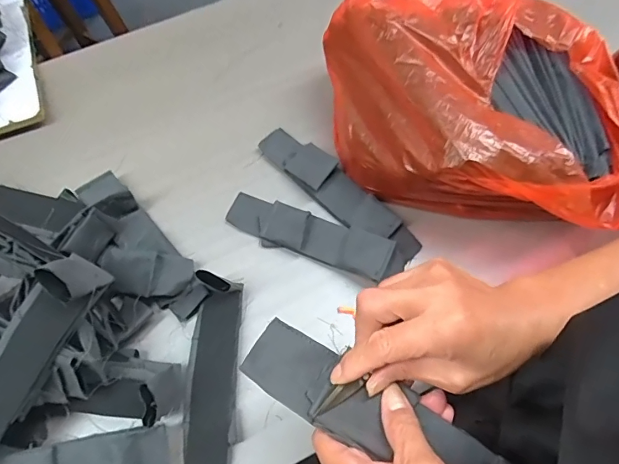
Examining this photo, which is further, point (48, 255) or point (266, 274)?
point (266, 274)

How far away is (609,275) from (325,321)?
278 millimetres

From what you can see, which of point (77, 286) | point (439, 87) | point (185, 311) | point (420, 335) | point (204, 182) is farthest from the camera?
point (204, 182)

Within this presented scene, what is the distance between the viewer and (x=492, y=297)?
0.848 ft

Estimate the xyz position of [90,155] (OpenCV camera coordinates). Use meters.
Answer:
(-0.284, -0.099, 0.578)

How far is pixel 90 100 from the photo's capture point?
23.90 inches

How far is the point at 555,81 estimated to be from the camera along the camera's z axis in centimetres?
45.4

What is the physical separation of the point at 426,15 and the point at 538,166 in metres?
0.19

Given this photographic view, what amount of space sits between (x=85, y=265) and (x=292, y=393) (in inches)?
9.79

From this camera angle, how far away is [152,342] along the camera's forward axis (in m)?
0.47

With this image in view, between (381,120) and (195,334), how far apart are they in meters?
0.29

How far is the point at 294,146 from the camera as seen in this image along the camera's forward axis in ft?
1.83

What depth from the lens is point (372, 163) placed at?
0.47 meters

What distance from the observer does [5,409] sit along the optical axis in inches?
15.12

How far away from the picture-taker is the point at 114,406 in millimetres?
422

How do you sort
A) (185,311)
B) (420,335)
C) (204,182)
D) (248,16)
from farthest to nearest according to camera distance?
(248,16) > (204,182) > (185,311) > (420,335)

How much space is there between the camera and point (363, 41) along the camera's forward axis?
45.3 cm

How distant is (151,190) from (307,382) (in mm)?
370

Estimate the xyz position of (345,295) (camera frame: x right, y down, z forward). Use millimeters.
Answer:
(41, 72, 495)

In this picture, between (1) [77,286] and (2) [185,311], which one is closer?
(1) [77,286]

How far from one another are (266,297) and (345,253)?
101mm

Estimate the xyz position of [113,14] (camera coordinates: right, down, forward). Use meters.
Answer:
(-0.600, -0.665, 1.373)

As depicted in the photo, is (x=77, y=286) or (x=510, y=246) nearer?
(x=77, y=286)
